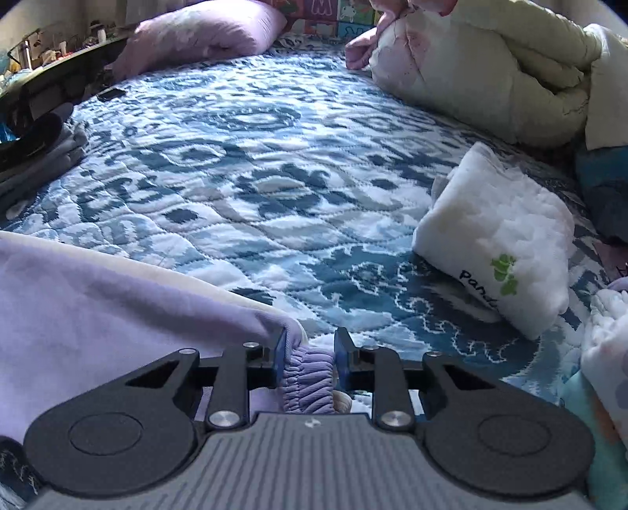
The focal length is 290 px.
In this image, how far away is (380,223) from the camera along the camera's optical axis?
27.8 cm

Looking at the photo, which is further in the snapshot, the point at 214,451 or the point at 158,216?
the point at 158,216

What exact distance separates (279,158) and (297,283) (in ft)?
0.63

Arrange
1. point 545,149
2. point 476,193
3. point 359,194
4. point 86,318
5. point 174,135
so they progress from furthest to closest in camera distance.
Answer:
point 545,149, point 174,135, point 359,194, point 476,193, point 86,318

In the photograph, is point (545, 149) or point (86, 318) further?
point (545, 149)

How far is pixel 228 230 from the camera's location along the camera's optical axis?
258 millimetres

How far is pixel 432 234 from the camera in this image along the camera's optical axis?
21.5 centimetres

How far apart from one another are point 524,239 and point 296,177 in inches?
9.52

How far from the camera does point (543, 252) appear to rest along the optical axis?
191 mm

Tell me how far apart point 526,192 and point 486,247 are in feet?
0.36

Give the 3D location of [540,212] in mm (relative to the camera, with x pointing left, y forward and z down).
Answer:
(-225, 217, -52)

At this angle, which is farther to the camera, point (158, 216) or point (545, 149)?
point (545, 149)

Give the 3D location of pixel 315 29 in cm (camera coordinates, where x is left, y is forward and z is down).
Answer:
(-2.7, 113.4, -120.8)

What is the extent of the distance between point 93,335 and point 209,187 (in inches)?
7.89

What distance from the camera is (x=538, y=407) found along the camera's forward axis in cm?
4.9

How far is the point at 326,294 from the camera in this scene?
8.60 inches

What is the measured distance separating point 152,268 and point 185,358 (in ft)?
0.40

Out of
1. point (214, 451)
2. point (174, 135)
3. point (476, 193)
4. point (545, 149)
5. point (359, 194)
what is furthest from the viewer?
point (545, 149)

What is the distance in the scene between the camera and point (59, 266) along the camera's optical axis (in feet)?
0.55

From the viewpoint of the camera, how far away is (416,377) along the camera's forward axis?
8.4cm

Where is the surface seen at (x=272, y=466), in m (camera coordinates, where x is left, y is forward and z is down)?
(0.007, 0.043, 0.036)

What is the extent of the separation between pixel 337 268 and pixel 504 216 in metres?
0.15

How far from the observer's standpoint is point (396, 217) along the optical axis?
0.939ft
